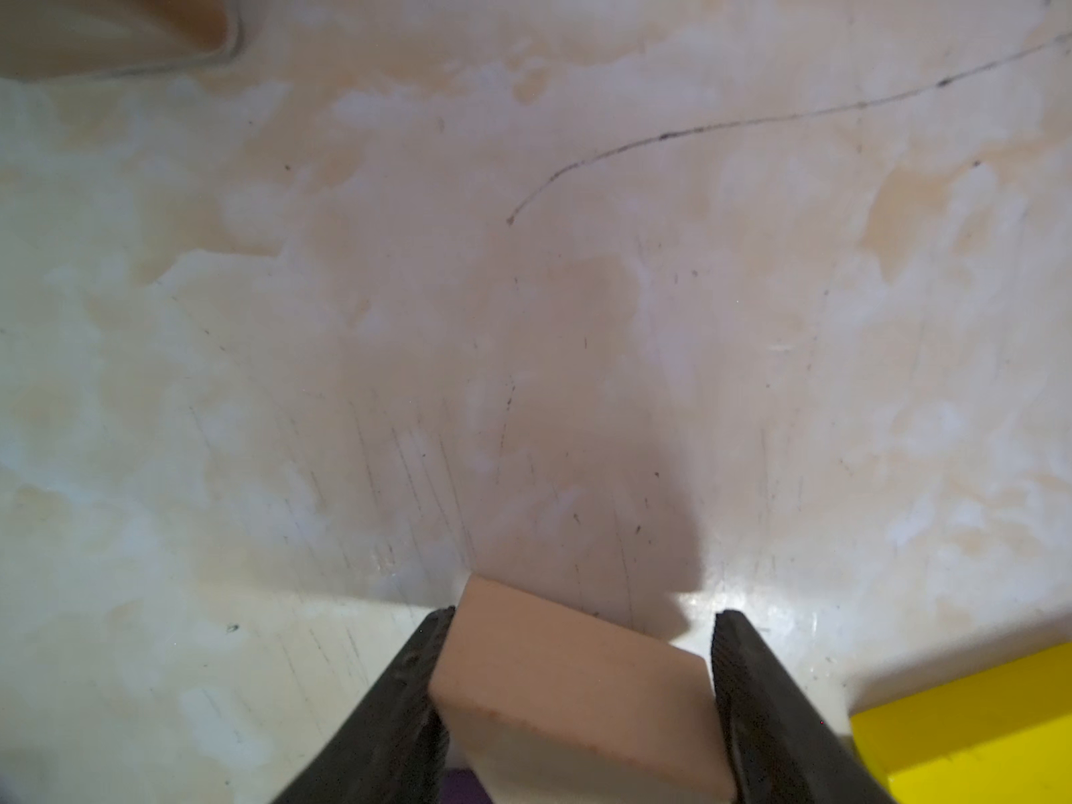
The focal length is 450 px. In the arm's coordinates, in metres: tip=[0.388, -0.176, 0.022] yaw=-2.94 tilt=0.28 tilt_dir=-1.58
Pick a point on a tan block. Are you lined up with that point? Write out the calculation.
Tan block: pixel (577, 695)
Spot straight below the gripper: (576, 640)
Offset right in the picture ≈ -0.001 m
Offset up in the picture ≈ 0.004 m
Picture right, in the arm's axes = (cos(yaw), sin(yaw)) = (cos(-2.94), sin(-2.94)) = (-0.980, -0.200)
Picture up, in the arm's axes = (-sin(yaw), cos(yaw)) = (0.200, -0.980)
Move = offset right * picture right + offset up * picture up = -0.001 * (-0.980, -0.200) + 0.004 * (0.200, -0.980) = (0.002, -0.004) m
New position = tip + move = (0.388, -0.176) + (0.002, -0.004) = (0.390, -0.180) m
Length of the move = sqrt(0.002^2 + (-0.004)^2) = 0.004 m
Lined up (within 0.02 m)? 0.004 < 0.02, so yes
